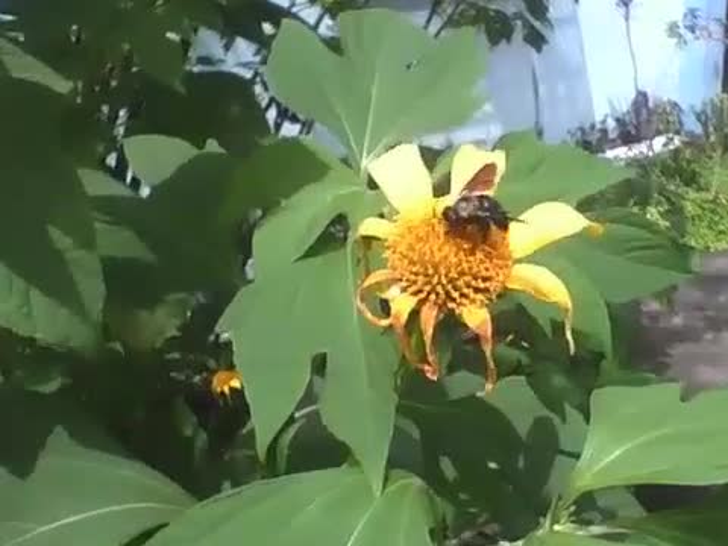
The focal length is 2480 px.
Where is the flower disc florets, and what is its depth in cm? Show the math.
Pixel: (448, 264)
Edge pixels: (385, 249), (508, 276)
Size in the image = √((508 − 385)² + (276 − 249)²) = 126 px
Real size ≈ 3.3 cm
Distance from the camera = focal length × real size ÷ size in the image = 2480 × 3.3 ÷ 126 = 65.0 cm
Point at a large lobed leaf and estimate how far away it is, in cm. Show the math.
Pixel: (314, 329)
Edge pixels: (284, 208), (375, 487)
Size in the image = √((375 − 284)² + (487 − 208)²) = 293 px
Real size ≈ 7.8 cm
Distance from the camera = focal length × real size ÷ size in the image = 2480 × 7.8 ÷ 293 = 66.0 cm
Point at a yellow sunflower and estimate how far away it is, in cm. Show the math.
Pixel: (457, 257)
Edge pixels: (372, 217), (572, 308)
Size in the image = √((572 − 372)² + (308 − 217)²) = 220 px
Real size ≈ 5.8 cm
Distance from the camera = focal length × real size ÷ size in the image = 2480 × 5.8 ÷ 220 = 65.4 cm
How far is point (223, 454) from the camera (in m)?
0.709
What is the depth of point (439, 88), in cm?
69.7
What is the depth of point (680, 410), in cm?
67.6
